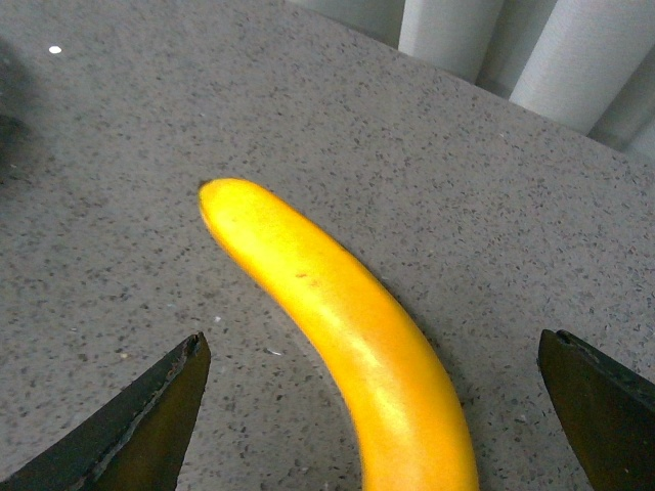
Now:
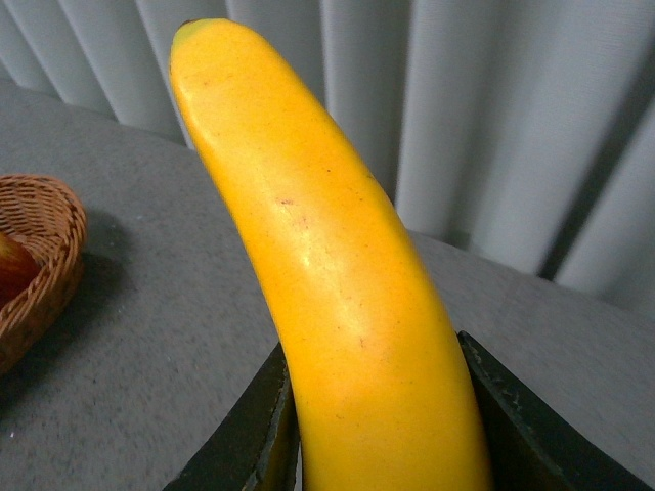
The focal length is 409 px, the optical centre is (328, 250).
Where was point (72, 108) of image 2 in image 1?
out of view
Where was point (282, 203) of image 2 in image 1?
moved
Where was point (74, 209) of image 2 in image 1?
out of view
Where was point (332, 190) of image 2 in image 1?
moved
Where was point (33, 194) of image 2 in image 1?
out of view
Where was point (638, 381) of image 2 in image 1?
out of view
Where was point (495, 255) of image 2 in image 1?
out of view
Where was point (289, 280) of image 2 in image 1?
moved
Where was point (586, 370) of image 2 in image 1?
out of view
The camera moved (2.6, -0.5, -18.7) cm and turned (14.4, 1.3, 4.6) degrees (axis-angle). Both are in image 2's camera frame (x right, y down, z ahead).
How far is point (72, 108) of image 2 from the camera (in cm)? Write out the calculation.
Match in image 1: out of view, so can't triangulate
Depth ~ 69.3 cm
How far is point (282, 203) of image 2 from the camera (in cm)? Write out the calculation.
Match in image 1: it moved, so can't triangulate
Depth ~ 7.6 cm
